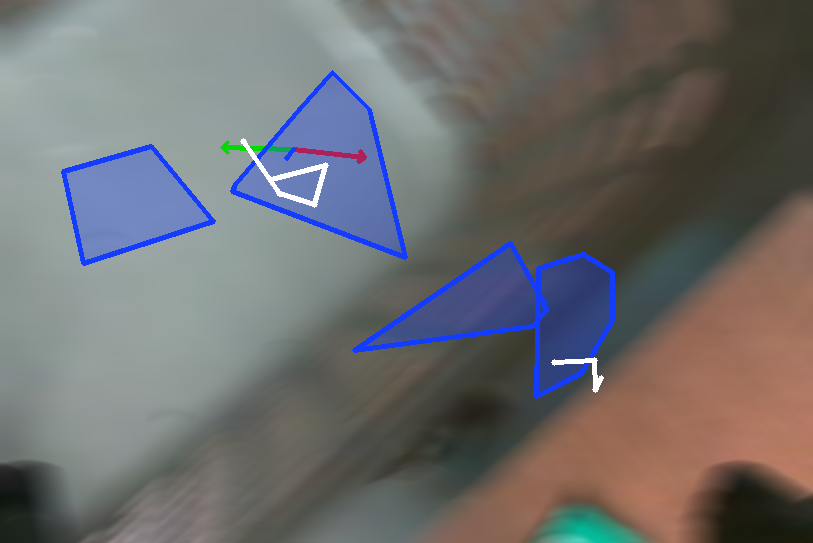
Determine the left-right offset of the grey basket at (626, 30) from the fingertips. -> Right: 3.8in
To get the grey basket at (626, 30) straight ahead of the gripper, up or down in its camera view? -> Up
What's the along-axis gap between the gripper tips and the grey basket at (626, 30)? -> 8.8in
